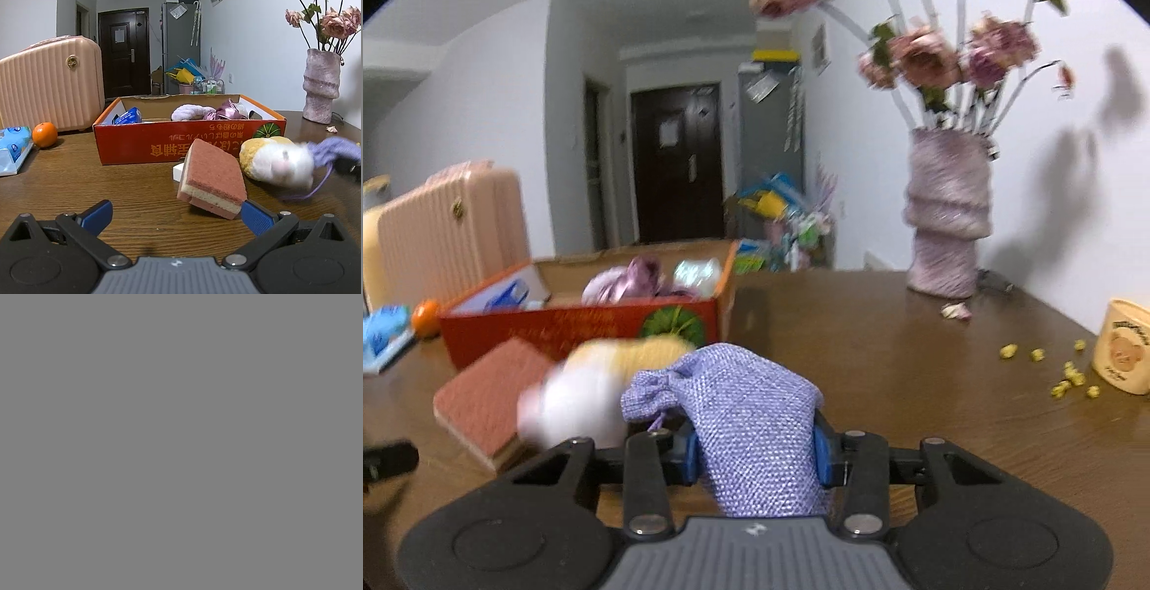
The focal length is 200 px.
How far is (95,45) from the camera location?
42.7 centimetres

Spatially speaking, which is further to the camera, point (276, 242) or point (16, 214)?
point (16, 214)

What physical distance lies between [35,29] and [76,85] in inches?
103.60

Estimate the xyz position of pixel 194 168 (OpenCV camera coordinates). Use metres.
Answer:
(0.015, 0.023, 0.212)

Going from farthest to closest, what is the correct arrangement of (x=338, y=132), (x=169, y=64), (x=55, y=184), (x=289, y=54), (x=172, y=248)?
1. (x=169, y=64)
2. (x=289, y=54)
3. (x=338, y=132)
4. (x=55, y=184)
5. (x=172, y=248)

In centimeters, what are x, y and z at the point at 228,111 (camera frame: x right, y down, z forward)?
(8.7, -6.4, 35.6)

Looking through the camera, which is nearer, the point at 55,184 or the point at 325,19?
the point at 55,184

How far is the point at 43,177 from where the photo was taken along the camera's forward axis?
285 mm

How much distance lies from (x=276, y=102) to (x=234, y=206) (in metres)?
1.151

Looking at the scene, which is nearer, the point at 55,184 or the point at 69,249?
the point at 69,249

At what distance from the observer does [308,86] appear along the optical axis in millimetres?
541

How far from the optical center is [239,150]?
1.108ft

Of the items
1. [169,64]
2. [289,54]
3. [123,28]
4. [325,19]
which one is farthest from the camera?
[123,28]

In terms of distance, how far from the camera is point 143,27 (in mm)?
3977

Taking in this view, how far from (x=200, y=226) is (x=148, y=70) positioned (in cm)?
469.4

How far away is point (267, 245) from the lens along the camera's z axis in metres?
0.067

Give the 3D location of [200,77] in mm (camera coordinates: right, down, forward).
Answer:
(231, -816, 2295)

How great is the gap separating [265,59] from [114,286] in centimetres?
145.1

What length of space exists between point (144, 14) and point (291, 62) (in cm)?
410.1

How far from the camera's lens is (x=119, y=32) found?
3941 mm

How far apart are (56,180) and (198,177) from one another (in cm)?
23.1

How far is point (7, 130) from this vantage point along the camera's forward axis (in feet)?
1.044

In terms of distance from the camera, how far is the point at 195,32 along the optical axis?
2.681m
